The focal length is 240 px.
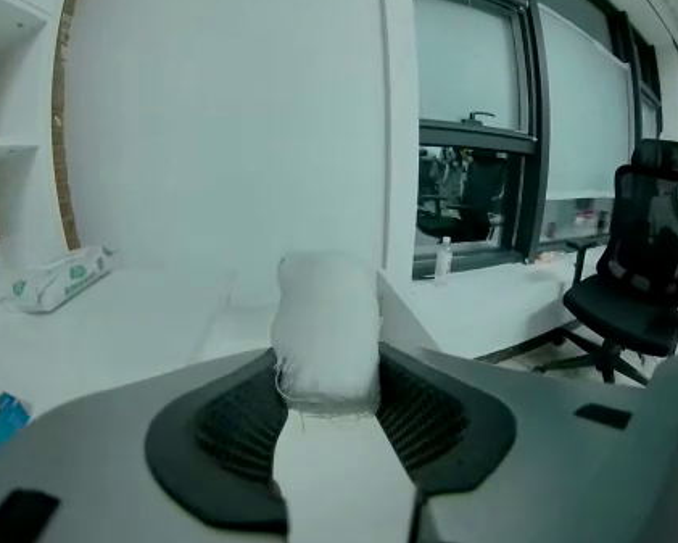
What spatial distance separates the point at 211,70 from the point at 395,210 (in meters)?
0.643

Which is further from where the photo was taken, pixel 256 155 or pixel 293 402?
pixel 256 155

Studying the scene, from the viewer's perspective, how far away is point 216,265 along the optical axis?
2.164ft

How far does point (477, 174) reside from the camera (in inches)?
45.73

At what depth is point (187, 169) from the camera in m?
0.537

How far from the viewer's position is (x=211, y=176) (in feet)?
1.832

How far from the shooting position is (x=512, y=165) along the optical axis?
1114 mm

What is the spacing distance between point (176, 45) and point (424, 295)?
1218mm

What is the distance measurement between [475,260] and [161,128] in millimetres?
1426

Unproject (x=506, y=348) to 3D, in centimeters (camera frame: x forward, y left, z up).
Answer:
(102.7, -77.7, -38.0)

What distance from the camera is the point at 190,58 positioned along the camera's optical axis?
415mm

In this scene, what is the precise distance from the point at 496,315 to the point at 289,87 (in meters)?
1.085

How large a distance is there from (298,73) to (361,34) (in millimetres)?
217

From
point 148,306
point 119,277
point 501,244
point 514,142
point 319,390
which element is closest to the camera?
point 319,390

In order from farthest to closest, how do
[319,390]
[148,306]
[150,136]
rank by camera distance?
[150,136] → [148,306] → [319,390]

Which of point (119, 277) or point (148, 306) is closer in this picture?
point (148, 306)

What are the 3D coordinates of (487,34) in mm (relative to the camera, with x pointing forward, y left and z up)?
(756, -765, 1116)

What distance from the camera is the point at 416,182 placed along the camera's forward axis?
674mm

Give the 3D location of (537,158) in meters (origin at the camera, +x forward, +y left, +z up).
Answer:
(0.990, -1.042, 0.539)

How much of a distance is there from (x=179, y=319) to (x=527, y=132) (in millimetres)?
1566

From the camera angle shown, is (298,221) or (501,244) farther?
(501,244)

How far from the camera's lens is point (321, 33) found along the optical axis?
0.456 m

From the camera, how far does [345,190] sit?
2.137 feet
